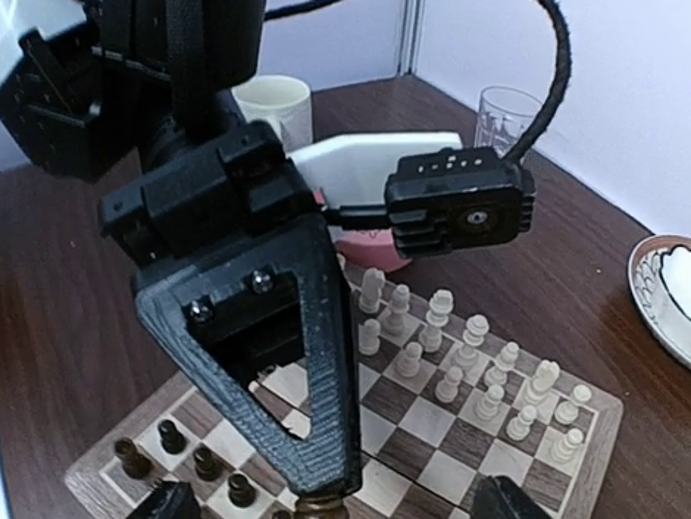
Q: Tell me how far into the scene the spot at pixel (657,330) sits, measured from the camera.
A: About 0.376 m.
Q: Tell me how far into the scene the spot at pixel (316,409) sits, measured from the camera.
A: About 0.133 m.
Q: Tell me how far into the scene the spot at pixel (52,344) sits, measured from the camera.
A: About 0.362 m.
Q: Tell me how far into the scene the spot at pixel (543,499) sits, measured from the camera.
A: About 0.278 m.
